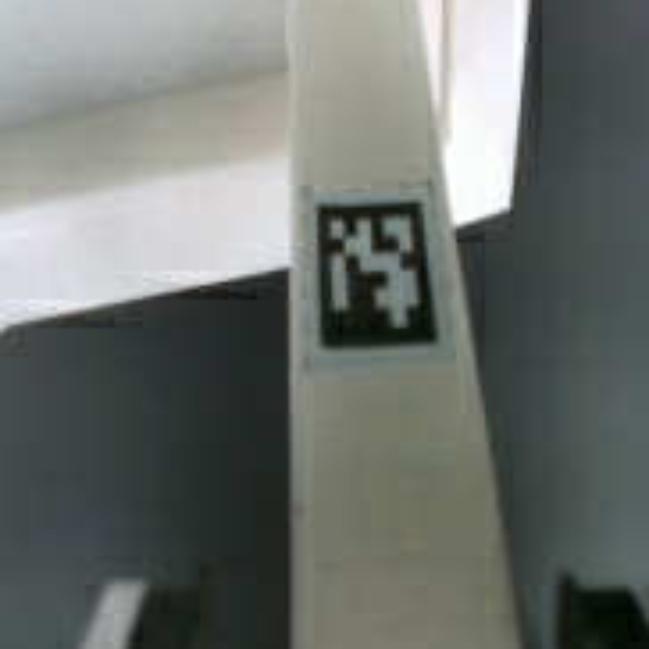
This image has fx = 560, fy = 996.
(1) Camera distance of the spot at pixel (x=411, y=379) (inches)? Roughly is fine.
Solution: Somewhere near 4in.
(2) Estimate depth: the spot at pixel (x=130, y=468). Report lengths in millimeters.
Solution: Close to 284mm.
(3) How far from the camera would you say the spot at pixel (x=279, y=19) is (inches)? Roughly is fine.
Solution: It's 7in away.
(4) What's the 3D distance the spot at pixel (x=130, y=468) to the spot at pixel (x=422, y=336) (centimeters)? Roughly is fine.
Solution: About 22cm apart.
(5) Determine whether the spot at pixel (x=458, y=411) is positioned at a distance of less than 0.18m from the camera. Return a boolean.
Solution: True
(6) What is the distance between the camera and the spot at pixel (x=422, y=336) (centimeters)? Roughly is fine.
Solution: Around 9cm.
